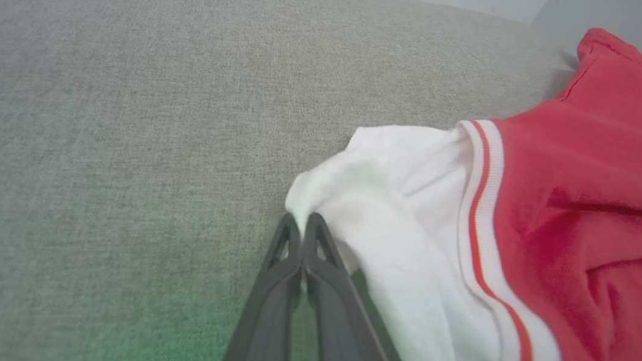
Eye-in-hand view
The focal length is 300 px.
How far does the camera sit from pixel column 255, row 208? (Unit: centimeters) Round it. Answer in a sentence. The estimated depth of pixel column 255, row 208 from the camera is 12 cm.
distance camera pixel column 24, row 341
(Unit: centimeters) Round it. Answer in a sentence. Measured from the camera, pixel column 24, row 341 is 8 cm away.
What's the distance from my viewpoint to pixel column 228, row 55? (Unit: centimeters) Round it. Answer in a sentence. The z-distance from the camera to pixel column 228, row 55 is 17 cm.
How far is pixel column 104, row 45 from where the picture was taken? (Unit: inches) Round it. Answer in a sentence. Pixel column 104, row 45 has a depth from the camera of 6 in.
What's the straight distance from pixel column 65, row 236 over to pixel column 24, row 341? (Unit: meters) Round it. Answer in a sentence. Between pixel column 65, row 236 and pixel column 24, row 341, the distance is 0.03 m.
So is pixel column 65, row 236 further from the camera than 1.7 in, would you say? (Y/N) Y
